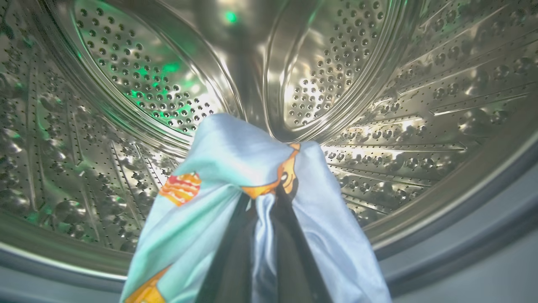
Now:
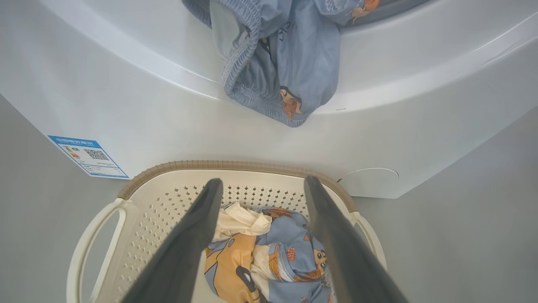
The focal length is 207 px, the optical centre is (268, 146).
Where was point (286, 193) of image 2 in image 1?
out of view
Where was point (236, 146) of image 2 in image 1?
out of view
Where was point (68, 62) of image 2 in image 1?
out of view
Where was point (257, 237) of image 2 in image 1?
out of view
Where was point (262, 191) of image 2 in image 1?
out of view
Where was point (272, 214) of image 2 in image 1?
out of view
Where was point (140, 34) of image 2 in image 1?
out of view
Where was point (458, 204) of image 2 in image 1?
out of view
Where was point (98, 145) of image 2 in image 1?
out of view
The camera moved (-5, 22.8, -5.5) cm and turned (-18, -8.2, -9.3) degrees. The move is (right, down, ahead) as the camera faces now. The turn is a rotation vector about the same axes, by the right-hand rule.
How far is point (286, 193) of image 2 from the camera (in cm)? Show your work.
Same point in image 1: out of view, so can't triangulate
Depth ≈ 31.1 cm
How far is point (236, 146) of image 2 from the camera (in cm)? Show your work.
Same point in image 1: out of view, so can't triangulate
Depth ≈ 26.8 cm
